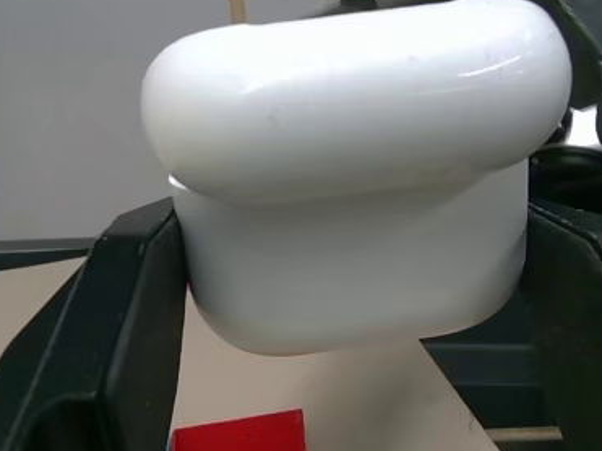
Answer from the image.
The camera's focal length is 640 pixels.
Between pixel <205, 448> and pixel <143, 268>, the one that comes first in depth is pixel <143, 268>.
Pixel <565, 180> and pixel <344, 192> differ in depth, and the closer of them is pixel <344, 192>.
Taking depth into account, pixel <344, 192> and pixel <30, 369> are 1.6 inches apart.
The camera's distance to pixel <30, 369> comes out to 2.5 inches.
The camera is separated from pixel <385, 203> by 3.4 inches.
Pixel <531, 292> lies at roughly 3.6 inches from the camera.
Taking depth into account, pixel <385, 203> and pixel <531, 292> are 1.0 inches apart.
